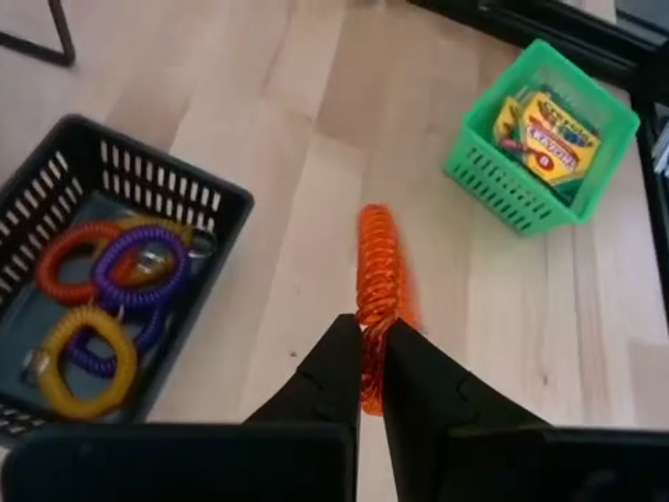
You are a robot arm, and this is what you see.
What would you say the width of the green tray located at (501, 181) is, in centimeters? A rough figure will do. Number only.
12
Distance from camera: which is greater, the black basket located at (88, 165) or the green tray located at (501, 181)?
green tray
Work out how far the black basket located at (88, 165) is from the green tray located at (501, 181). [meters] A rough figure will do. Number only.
0.29
